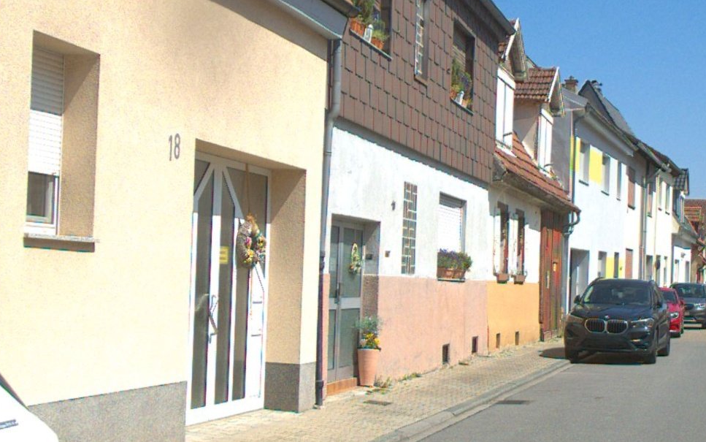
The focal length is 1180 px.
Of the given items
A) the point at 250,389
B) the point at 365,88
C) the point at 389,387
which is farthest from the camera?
the point at 389,387

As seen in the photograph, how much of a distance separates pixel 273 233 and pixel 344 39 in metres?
2.43

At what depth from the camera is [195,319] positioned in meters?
11.0

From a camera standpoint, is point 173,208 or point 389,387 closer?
point 173,208

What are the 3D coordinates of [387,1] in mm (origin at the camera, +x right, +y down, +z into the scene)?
(452, -2760, 15648)

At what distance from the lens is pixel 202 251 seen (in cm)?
1134

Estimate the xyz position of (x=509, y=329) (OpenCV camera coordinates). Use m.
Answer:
(3.29, 2.15, 24.46)

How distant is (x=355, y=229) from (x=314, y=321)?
2.51 meters

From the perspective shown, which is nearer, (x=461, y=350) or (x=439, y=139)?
(x=439, y=139)

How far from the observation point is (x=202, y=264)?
1136 cm

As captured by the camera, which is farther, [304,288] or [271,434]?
[304,288]

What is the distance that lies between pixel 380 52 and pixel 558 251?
1644 centimetres

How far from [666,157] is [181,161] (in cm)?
4232

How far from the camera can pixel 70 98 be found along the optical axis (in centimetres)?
876

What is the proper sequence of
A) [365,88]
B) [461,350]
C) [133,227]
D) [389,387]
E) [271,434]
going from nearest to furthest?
[133,227] → [271,434] → [365,88] → [389,387] → [461,350]

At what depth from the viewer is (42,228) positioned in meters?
8.58

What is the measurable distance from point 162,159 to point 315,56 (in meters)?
3.59

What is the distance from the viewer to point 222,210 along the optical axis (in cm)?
1158

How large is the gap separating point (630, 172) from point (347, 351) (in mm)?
30350

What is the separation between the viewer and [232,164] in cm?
1177

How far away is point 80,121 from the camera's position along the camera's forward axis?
8.72 m

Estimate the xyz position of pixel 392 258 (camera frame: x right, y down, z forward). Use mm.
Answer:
(539, 499, 16101)

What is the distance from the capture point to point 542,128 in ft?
96.7
